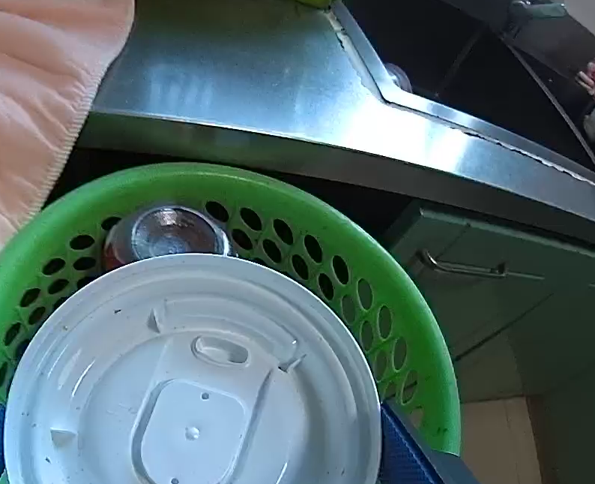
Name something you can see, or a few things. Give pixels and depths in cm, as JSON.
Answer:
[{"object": "white plastic lid", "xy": [191, 438], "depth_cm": 10.6}, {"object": "green basket", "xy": [385, 276], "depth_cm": 29.7}]

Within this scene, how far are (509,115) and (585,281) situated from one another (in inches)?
11.38

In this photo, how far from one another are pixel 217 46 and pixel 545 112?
54.9 centimetres

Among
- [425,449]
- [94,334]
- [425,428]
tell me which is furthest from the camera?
[425,428]

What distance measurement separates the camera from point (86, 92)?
0.759 feet

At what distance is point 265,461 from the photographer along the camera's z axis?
0.350 ft

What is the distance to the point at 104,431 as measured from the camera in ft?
0.34

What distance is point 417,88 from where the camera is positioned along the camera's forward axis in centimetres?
84.8

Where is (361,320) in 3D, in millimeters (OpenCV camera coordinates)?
(45, 53, 315)

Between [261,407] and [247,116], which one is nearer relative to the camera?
[261,407]

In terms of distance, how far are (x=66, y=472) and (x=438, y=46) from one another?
0.86 metres

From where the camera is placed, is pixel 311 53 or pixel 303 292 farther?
pixel 311 53

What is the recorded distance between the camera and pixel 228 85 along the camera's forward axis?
11.65 inches

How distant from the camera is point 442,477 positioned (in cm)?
8.1

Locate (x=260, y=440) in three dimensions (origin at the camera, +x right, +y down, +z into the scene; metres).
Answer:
(-0.008, 0.050, 0.109)

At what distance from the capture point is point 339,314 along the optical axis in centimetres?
32.6

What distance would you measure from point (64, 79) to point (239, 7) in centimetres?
20.9

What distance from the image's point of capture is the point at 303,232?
1.008 feet
